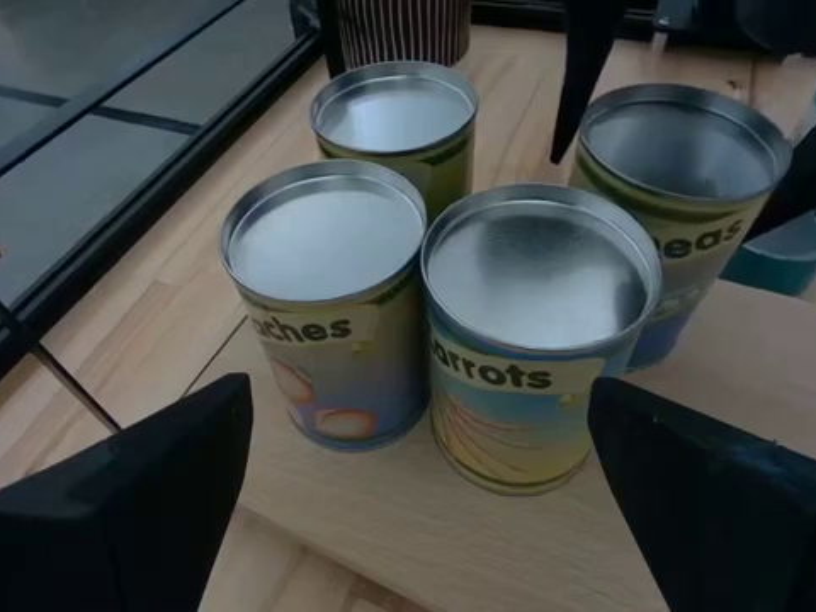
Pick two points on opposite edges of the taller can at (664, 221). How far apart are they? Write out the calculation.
Actual size ≈ 6.3 cm
Edge pixels: (575, 164), (727, 261)
Size in pixels = √((727 − 575)² + (261 − 164)²) = 180 px
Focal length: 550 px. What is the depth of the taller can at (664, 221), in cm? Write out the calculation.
Distance = focal length × actual size ÷ size in pixels = 550 × 6.3 ÷ 180 = 19.2 cm
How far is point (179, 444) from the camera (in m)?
0.075
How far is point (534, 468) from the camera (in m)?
0.198
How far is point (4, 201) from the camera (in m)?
2.070
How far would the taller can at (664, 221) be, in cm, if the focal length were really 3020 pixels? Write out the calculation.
Distance = focal length × actual size ÷ size in pixels = 3020 × 6.3 ÷ 180 = 105.7 cm
